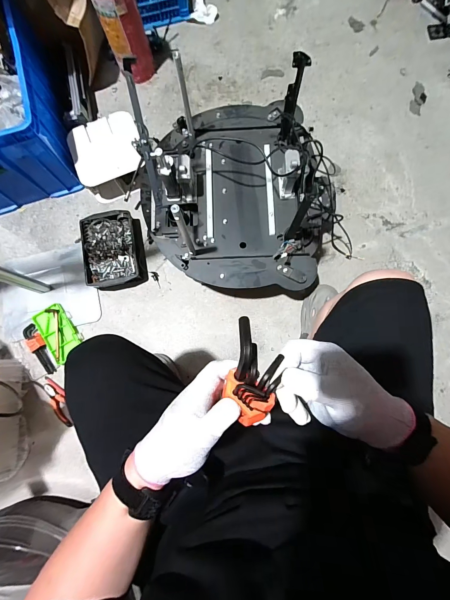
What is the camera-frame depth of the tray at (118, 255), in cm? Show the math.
Edge pixels: (107, 211), (118, 290)
Actual span parallel to the image plane ≈ 28.0 cm
Span in pixels = √((118 − 107)² + (290 − 211)²) = 80 px
Focal length ≈ 280 px
Distance from the camera = focal length × actual span ÷ span in pixels = 280 × 28.0 ÷ 80 = 98.0 cm
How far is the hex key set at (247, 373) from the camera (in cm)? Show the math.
Edge pixels: (242, 316), (249, 426)
Actual span parallel to the image plane ≈ 10.6 cm
Span in pixels = √((249 − 242)² + (426 − 316)²) = 110 px
Distance from the camera = focal length × actual span ÷ span in pixels = 280 × 10.6 ÷ 110 = 27.0 cm
